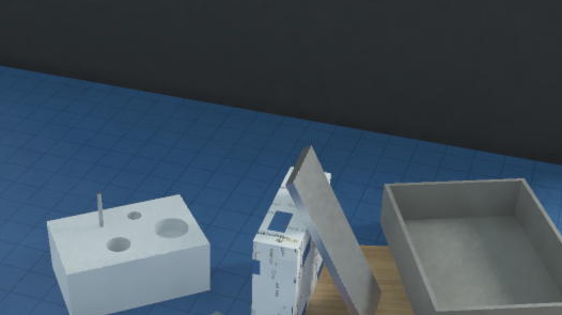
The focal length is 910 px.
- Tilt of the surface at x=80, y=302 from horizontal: 90°
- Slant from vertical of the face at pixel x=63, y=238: 90°
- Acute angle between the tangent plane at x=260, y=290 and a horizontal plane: 90°
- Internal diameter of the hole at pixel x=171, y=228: 4 cm
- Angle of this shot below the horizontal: 31°
